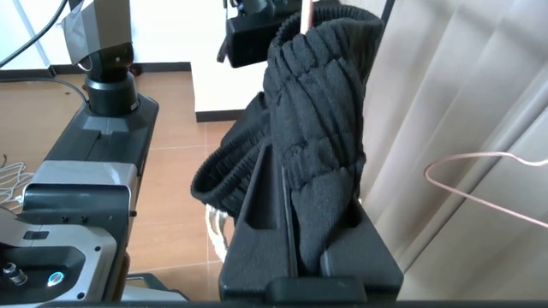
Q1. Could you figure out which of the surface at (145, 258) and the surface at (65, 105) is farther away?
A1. surface at (65, 105)

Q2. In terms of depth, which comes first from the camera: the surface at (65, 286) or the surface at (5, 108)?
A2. surface at (65, 286)

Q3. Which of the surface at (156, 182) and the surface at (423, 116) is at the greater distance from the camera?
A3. surface at (156, 182)

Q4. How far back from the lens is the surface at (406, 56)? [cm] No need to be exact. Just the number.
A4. 103

